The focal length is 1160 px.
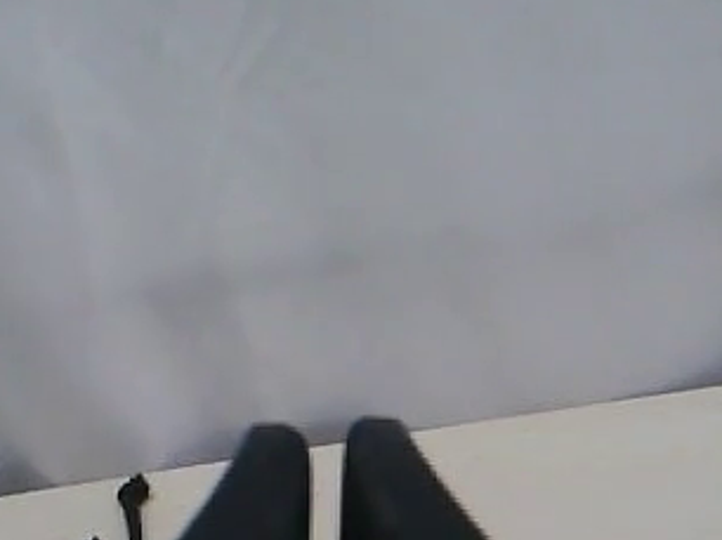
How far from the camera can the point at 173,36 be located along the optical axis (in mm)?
571

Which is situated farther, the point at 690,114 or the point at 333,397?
the point at 333,397

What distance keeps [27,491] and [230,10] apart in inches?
13.19

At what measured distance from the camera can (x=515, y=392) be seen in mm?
672

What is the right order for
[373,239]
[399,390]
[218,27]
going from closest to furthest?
[218,27] → [373,239] → [399,390]

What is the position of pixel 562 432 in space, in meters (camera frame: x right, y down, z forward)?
(0.111, 0.090, 0.655)

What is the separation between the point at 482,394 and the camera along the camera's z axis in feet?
2.21

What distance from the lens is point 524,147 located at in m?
0.60

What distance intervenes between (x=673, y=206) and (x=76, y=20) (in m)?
0.32

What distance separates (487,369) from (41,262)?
25.7 centimetres

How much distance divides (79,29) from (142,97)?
0.152 ft

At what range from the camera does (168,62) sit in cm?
57.8

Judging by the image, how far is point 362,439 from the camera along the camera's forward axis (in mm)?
113

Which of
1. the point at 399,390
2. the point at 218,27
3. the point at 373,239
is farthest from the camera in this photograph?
the point at 399,390

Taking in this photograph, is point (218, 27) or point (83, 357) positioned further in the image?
point (83, 357)

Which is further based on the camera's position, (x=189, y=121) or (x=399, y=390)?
(x=399, y=390)

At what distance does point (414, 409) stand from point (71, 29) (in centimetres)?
28.8

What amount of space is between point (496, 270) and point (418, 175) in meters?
0.07

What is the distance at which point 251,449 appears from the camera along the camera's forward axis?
0.10 m

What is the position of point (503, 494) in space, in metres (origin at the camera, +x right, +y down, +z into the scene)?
(0.074, 0.117, 0.619)

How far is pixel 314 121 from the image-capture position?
0.59 m

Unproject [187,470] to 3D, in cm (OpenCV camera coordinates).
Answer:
(-10.3, 12.0, 69.2)

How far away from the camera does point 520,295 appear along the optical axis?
2.100 ft
